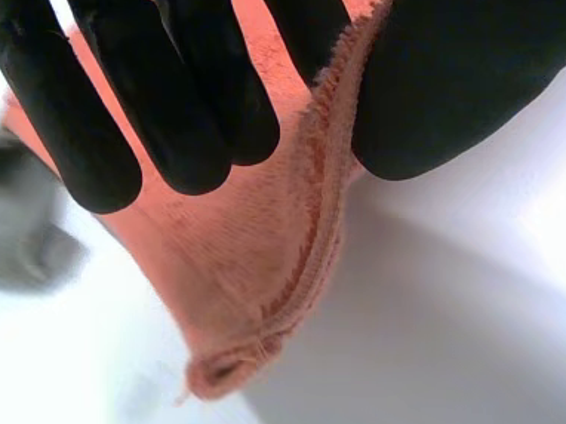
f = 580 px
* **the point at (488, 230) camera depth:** 0.188 m
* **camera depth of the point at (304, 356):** 0.197 m
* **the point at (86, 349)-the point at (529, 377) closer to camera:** the point at (529, 377)
